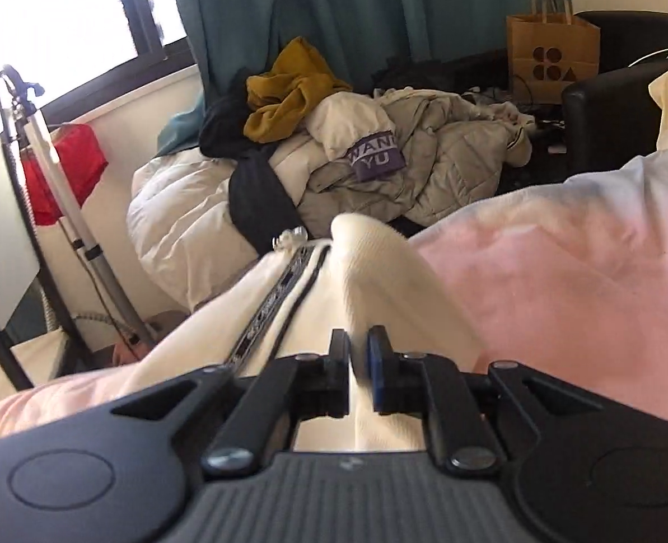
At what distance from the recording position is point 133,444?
6.0 centimetres

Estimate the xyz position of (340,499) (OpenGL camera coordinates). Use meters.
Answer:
(0.001, -0.032, -0.053)

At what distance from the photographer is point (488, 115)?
2.845ft

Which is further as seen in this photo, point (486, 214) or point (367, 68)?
point (367, 68)

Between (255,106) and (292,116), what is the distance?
0.485ft

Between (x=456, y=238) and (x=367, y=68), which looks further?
(x=367, y=68)

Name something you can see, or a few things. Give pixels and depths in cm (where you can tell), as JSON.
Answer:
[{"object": "pink bed cover", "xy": [597, 296], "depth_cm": 21.6}, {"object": "patterned dark trim band", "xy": [267, 307]}]

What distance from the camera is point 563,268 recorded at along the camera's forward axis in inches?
9.37

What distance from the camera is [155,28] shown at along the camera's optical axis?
112.4cm

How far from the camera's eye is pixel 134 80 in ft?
3.77

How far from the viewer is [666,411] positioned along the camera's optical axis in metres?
0.15

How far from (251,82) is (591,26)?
3.192ft

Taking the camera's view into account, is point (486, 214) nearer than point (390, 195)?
Yes

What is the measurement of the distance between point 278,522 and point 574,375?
0.633 ft

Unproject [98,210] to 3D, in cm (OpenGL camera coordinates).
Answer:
(-75.5, 18.1, -117.4)

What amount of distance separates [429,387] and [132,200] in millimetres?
995

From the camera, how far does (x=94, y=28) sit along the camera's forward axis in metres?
1.08

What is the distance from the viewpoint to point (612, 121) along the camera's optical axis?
660mm
